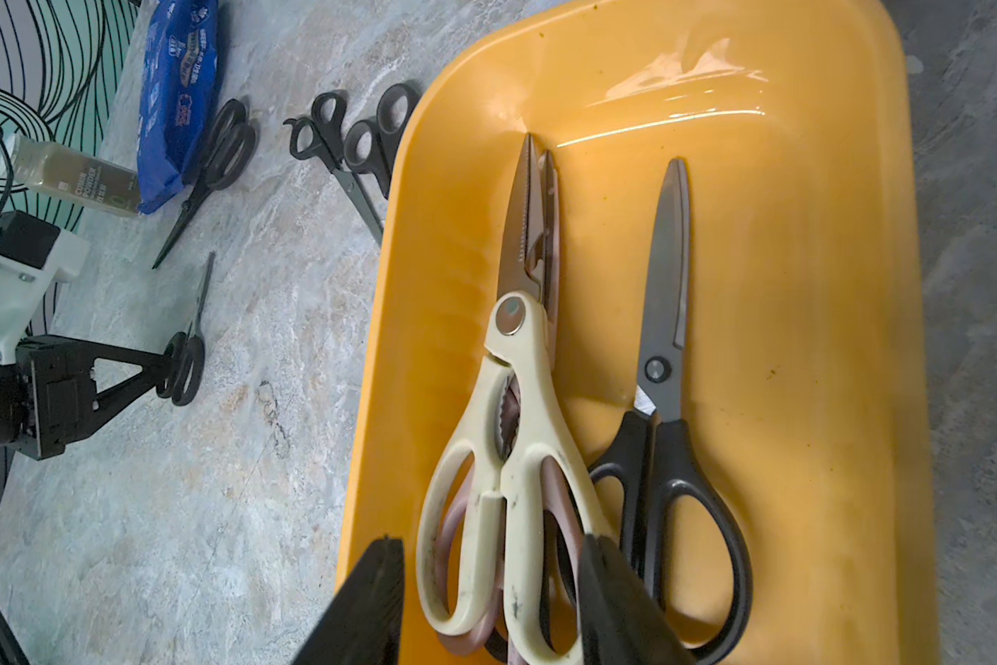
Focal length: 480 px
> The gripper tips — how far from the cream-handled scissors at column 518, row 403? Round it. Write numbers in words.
Four inches.
